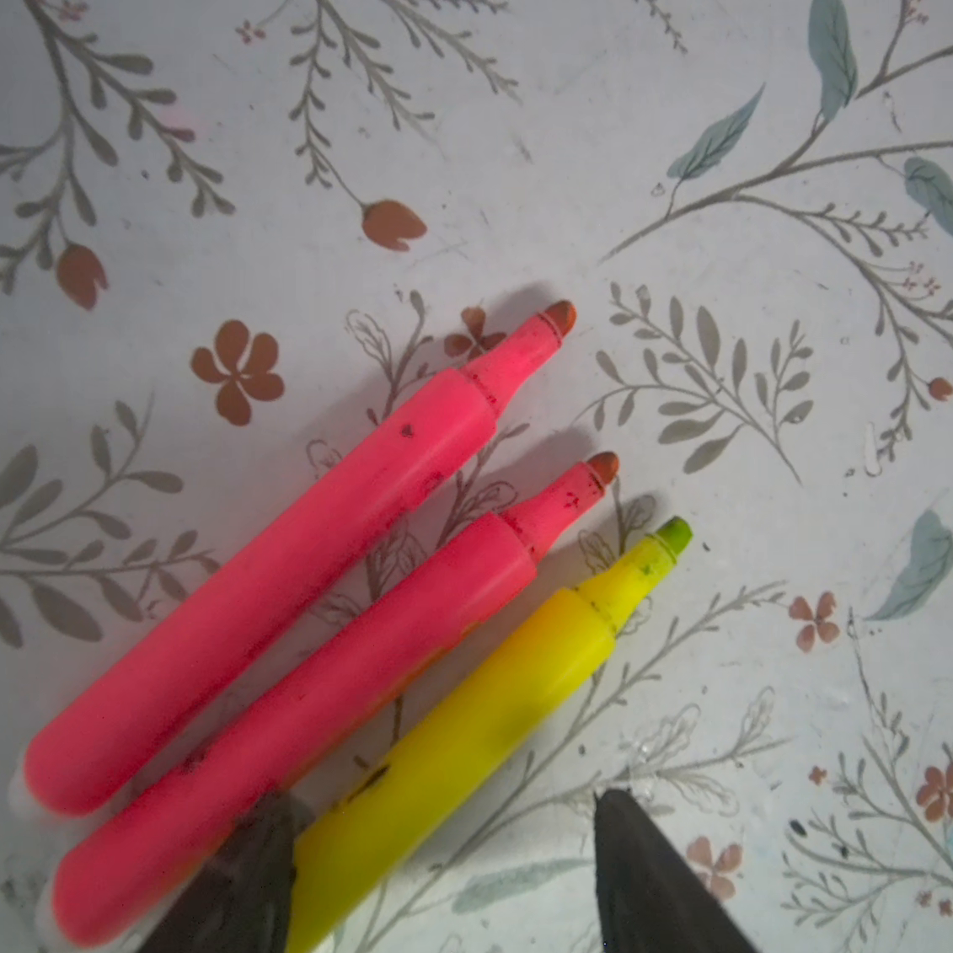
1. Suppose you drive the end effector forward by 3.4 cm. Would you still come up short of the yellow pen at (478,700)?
No
